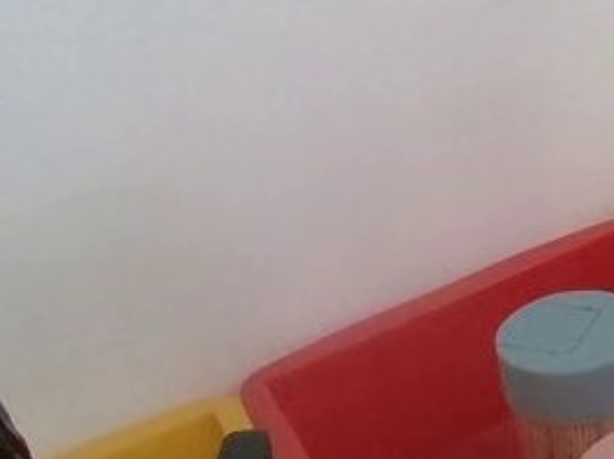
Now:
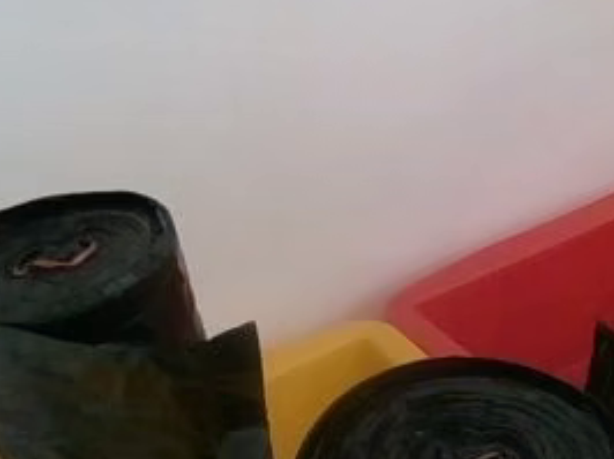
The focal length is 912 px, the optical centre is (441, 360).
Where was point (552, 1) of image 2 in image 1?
[389, 85]
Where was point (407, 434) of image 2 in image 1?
out of view
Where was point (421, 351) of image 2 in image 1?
[256, 425]
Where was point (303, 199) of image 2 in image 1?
[140, 291]
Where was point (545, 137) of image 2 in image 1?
[415, 212]
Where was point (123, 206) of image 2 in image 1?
out of view
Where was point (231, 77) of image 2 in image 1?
[40, 192]
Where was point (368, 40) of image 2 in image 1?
[179, 145]
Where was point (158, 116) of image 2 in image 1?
out of view
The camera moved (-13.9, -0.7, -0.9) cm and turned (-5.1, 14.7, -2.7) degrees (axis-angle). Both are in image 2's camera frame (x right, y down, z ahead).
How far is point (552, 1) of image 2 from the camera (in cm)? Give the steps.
Same point in image 1: (389, 85)
Lens distortion: small
Without the rotation = (389, 85) rotated by (5.1, -14.7, 2.7) degrees = (156, -31)
Disparity in x = 156 - 552 = -396 px
Pixels from centre = 156 - 441 = -285 px
Depth = (focal length · move right - pixels from centre · move ahead) / disparity = (912 · (-13.9) - (-285) · (-0.9)) / (-396) = (-12676.8 - 256.5) / (-396) = -12933.3 / (-396) = 32.7 cm
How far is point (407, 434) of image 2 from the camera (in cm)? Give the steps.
Same point in image 1: out of view, so can't triangulate
Depth ≈ 14.4 cm
